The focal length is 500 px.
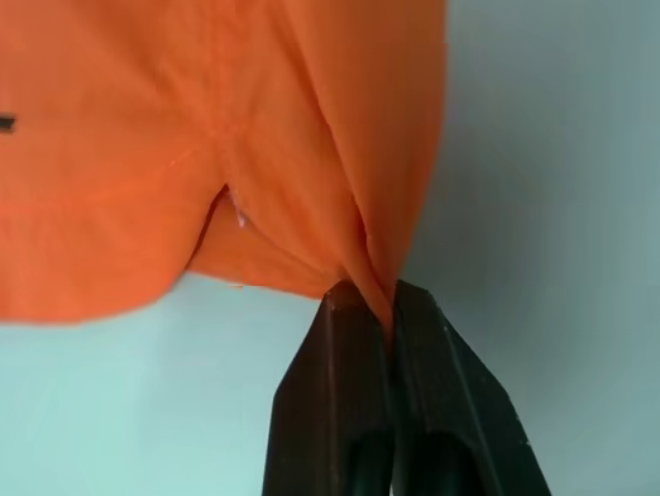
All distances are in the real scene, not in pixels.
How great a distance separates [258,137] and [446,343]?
0.050 metres

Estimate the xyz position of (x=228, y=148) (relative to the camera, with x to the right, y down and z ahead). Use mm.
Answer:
(-20, -19, 96)

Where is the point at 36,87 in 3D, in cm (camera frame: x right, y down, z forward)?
(-6.8, -3.7, 11.4)

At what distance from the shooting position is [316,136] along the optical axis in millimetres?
85

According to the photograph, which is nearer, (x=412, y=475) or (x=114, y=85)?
(x=412, y=475)

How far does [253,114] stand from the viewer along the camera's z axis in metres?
0.092

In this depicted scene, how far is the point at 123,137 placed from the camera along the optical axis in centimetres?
11.0

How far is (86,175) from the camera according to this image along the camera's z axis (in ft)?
0.378

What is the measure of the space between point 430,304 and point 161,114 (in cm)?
6.9

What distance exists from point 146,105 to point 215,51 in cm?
2.1

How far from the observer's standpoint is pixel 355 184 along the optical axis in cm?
7.7

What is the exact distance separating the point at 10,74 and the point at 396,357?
0.111 meters

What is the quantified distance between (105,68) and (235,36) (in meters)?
0.034

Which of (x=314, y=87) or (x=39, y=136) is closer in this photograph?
(x=314, y=87)

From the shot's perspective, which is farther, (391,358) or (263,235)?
(263,235)

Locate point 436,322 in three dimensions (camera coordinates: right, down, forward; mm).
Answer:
(16, 11, 74)

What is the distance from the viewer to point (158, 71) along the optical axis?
0.102 m

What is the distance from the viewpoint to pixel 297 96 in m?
0.086

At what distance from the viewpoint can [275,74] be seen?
89mm

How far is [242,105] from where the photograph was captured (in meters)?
0.093
